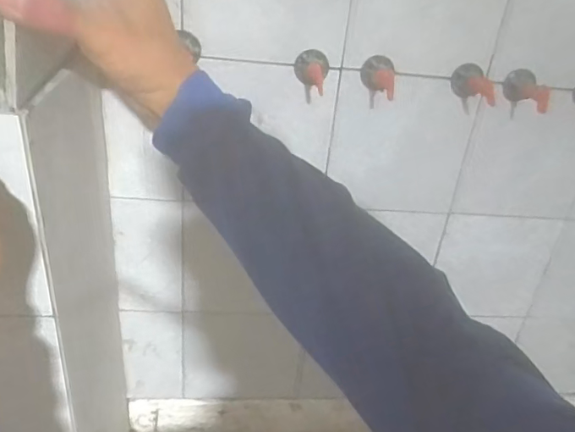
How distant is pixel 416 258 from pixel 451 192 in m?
0.27

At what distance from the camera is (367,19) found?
0.47m

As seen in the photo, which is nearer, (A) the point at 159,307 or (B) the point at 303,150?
(B) the point at 303,150

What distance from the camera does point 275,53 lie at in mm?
473

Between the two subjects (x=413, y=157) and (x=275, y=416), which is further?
(x=275, y=416)

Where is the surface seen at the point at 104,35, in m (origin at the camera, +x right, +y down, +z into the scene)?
(-0.103, -0.101, 0.286)

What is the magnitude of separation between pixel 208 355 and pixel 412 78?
1.373 ft

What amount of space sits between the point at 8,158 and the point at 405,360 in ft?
0.87

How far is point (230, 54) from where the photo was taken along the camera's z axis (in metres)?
0.47

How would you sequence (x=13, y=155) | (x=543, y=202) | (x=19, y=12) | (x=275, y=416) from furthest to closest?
(x=275, y=416) → (x=543, y=202) → (x=13, y=155) → (x=19, y=12)

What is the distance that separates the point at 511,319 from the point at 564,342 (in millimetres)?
128

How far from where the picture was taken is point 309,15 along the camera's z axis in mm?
462

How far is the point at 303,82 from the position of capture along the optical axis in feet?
1.60

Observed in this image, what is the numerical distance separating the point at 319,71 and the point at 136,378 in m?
0.44

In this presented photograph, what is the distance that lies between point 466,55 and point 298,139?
0.18 m

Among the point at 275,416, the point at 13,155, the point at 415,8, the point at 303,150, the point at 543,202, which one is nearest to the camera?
the point at 13,155

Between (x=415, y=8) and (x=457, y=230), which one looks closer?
(x=415, y=8)

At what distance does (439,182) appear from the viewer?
56.0 cm

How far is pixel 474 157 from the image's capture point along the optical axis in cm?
55.0

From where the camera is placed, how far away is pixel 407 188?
0.56 metres

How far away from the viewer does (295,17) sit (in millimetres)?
462

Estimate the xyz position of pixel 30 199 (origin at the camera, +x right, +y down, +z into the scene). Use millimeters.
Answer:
(-161, -10, 318)

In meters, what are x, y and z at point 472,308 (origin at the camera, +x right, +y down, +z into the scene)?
(0.241, 0.121, 0.651)
